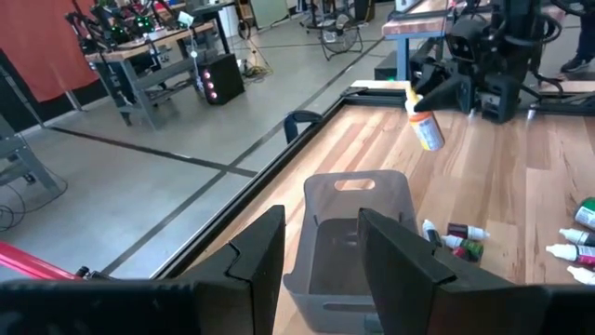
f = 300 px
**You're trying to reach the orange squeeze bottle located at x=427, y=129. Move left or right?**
right

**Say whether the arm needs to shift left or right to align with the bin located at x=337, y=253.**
right

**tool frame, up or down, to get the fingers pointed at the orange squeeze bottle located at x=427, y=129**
down

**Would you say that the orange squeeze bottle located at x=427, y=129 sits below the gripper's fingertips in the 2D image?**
no

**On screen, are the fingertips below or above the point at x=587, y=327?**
above

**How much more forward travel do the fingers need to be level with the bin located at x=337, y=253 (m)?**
0.25 m

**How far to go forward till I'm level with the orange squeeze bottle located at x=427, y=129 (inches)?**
13 in

